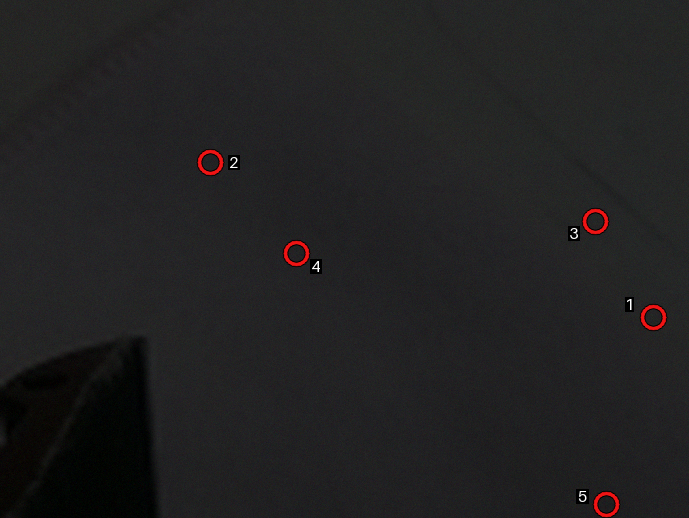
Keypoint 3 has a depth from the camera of 8.0 inches.
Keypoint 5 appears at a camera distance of 6.7 inches.
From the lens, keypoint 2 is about 8.7 inches away.
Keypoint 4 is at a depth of 8.1 inches.
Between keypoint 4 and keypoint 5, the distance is 2.8 inches.
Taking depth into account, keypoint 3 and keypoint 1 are 0.9 inches apart.
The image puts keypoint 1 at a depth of 7.5 inches.
